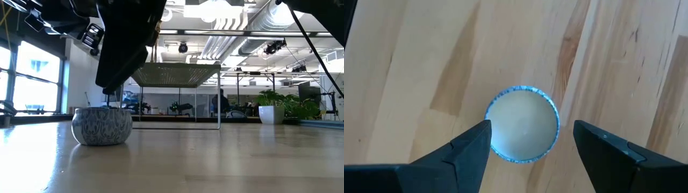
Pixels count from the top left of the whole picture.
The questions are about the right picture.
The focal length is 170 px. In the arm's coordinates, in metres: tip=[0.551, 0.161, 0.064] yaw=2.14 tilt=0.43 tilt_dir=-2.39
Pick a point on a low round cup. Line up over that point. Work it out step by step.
Low round cup: pixel (522, 123)
Where the gripper would land: (536, 123)
Error right in the image ≈ -0.011 m
Error up in the image ≈ -0.002 m
Image right, in the arm's axes = (cos(yaw), sin(yaw)) = (cos(2.14), sin(2.14)) = (-0.539, 0.842)
Image up, in the arm's axes = (-sin(yaw), cos(yaw)) = (-0.842, -0.539)
Move = error right × image right + error up × image up = -0.011 × (-0.539, 0.842) + (-0.002) × (-0.842, -0.539) = (0.008, -0.008) m
New position = tip + move = (0.551, 0.161) + (0.008, -0.008) = (0.559, 0.153) m
Distance to move = √(0.008² + (-0.008)²) = 0.011 m
Lined up before moving (within 0.02 m)? 0.011 < 0.02, so yes
